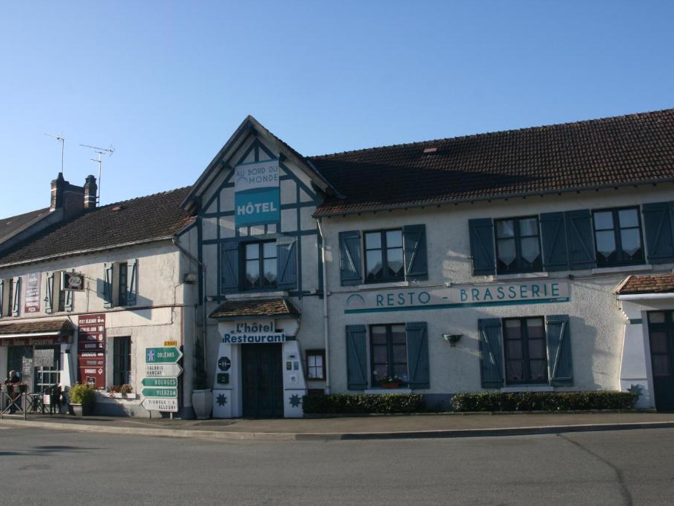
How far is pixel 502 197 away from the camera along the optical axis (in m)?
17.9

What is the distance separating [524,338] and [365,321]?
4210 millimetres

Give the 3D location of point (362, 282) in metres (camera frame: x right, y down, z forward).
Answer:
(0.70, 0.82, 19.26)

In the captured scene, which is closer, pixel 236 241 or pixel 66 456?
pixel 66 456

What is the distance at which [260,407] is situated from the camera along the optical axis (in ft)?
65.9

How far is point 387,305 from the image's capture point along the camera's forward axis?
62.1 feet

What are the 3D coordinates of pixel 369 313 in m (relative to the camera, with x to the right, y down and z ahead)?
(0.89, 1.65, 19.09)

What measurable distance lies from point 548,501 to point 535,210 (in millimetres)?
11129

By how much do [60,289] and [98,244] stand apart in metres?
2.45

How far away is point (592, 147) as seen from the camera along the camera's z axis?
19.1 m

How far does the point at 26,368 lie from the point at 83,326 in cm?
385

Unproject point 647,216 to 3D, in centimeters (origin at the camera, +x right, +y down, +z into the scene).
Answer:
(757, -88, 1705)

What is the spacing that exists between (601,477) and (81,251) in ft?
64.7

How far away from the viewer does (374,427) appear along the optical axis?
625 inches

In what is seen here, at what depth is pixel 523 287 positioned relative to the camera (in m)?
17.9

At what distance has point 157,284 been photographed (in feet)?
71.5

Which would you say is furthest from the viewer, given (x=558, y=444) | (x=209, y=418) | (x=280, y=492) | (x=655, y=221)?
(x=209, y=418)

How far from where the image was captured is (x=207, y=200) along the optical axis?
2163 cm

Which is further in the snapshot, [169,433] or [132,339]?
[132,339]

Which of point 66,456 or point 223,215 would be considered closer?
point 66,456

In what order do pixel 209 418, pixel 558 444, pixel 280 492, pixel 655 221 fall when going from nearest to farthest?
1. pixel 280 492
2. pixel 558 444
3. pixel 655 221
4. pixel 209 418

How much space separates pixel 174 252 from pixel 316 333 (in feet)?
17.4

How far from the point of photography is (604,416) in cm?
1571
